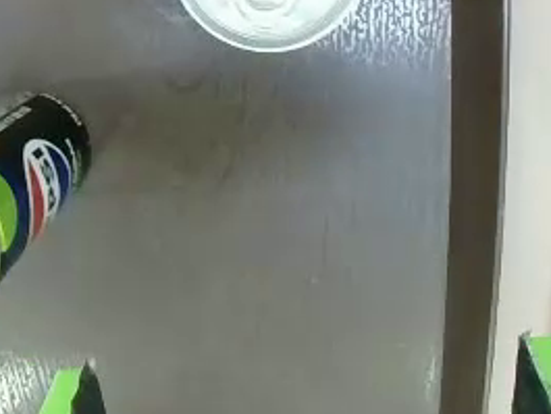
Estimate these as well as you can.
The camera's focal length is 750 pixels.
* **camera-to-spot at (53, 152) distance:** 0.27 m
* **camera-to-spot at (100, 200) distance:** 0.34 m
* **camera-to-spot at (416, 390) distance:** 0.38 m
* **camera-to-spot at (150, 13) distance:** 0.31 m
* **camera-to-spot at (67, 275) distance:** 0.35 m
